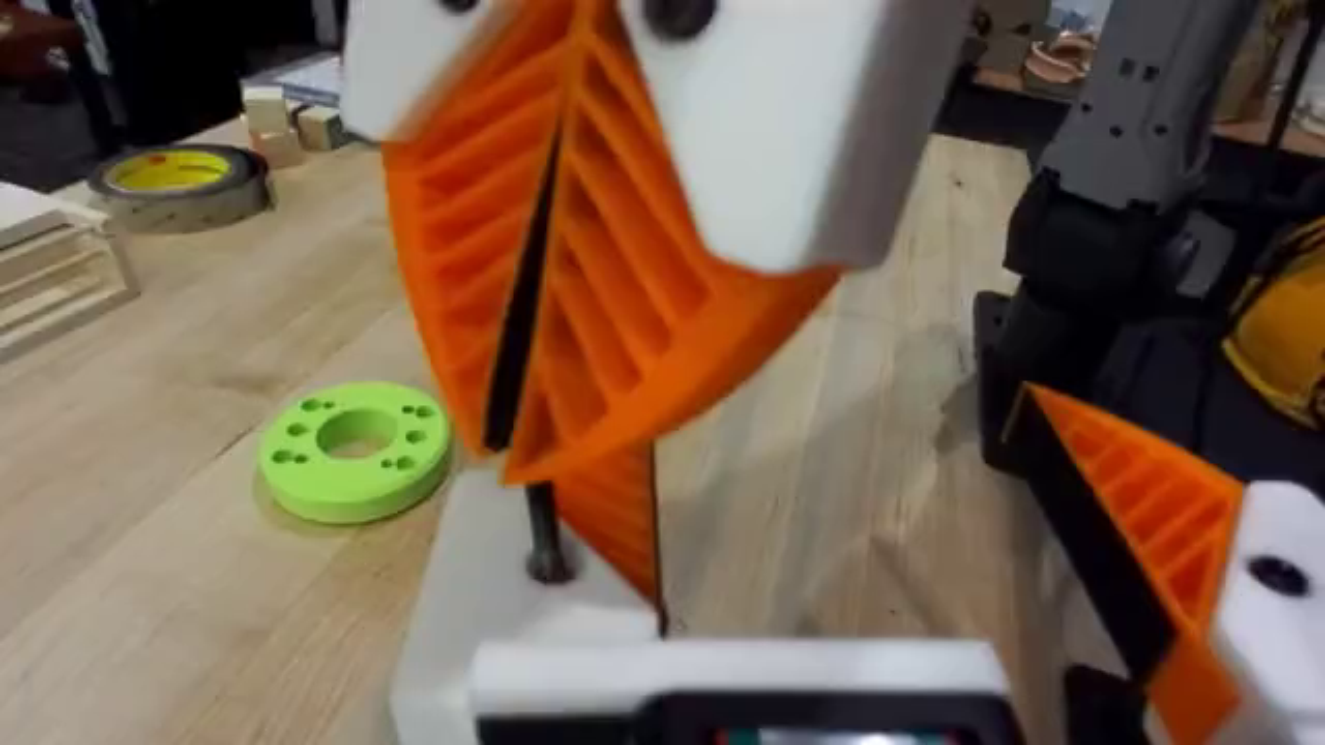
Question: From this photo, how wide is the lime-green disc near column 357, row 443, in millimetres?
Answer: 87 mm.

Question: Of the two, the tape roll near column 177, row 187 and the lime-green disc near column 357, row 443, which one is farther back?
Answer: The tape roll.

